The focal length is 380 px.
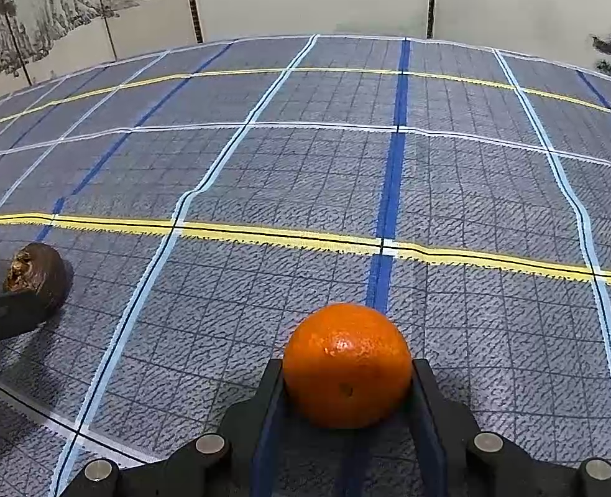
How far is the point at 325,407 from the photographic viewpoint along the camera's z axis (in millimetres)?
100

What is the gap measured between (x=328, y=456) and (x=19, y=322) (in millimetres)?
145

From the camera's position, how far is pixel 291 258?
0.164 meters

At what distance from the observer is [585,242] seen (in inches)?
5.98

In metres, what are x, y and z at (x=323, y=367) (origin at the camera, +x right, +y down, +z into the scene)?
(0.004, 0.031, 0.097)

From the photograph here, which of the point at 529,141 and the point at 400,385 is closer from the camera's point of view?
the point at 400,385

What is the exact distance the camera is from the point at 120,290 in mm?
164

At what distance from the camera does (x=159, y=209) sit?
0.657 ft

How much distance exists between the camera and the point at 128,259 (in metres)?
0.178

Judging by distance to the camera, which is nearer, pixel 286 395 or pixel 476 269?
pixel 286 395

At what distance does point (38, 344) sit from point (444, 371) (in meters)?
0.181

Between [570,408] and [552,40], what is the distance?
0.701 metres

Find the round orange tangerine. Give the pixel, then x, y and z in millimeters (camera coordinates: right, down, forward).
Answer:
(347, 365), at (11, 30, 96)

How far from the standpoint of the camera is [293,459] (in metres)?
0.107

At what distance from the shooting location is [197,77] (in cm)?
34.4

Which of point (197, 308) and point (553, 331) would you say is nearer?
point (553, 331)

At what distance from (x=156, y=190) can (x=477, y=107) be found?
22.9 centimetres

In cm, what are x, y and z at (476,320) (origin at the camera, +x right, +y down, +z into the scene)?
(6.5, 2.7, 13.3)
